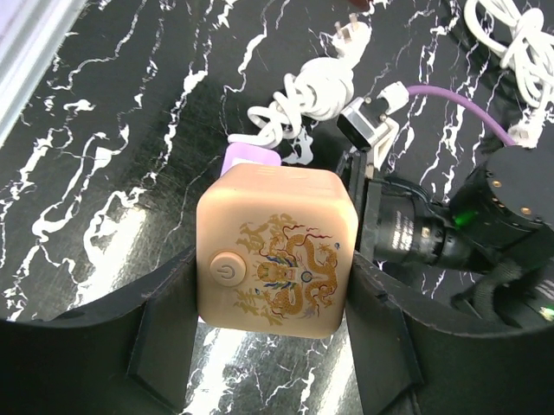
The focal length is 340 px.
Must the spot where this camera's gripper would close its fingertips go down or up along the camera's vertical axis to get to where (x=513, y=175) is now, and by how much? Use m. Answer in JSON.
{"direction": "up", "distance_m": 0.041}

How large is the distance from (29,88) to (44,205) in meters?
0.101

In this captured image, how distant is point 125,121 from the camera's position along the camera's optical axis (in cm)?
30.5

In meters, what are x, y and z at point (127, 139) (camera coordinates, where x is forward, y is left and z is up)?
(0.305, 0.137, 0.065)

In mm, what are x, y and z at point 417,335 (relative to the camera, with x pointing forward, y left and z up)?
(71, -30, -27)

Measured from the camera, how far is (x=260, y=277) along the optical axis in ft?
0.394

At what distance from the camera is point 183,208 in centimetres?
31.6

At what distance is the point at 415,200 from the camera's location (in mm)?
276

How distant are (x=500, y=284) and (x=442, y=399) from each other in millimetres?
220

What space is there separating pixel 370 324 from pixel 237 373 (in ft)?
0.854

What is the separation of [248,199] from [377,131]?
19.7 cm

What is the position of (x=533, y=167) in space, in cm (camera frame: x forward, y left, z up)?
(21.2, -16.3, 2.8)

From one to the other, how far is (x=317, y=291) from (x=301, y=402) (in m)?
0.275

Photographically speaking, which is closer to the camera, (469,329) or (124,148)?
(469,329)

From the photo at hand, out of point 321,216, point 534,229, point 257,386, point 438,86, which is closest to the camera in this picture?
point 321,216

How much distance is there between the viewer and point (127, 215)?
0.993 feet

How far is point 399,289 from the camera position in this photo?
3.80 inches

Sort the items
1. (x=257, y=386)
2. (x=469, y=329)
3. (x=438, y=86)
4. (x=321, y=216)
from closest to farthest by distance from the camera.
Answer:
(x=469, y=329) < (x=321, y=216) < (x=257, y=386) < (x=438, y=86)

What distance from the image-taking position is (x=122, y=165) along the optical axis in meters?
0.303

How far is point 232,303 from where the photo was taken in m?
0.123

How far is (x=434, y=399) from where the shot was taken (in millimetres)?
67

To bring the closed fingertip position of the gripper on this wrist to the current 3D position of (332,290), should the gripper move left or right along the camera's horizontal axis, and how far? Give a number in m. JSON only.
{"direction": "right", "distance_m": 0.022}

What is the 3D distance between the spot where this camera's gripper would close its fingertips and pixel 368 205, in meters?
0.120

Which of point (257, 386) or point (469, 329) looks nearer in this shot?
point (469, 329)

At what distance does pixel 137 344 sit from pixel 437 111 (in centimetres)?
41.4

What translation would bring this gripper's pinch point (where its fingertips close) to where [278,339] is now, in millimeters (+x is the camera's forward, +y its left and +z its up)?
(187, -2, -109)

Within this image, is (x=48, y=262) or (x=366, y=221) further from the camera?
(x=48, y=262)
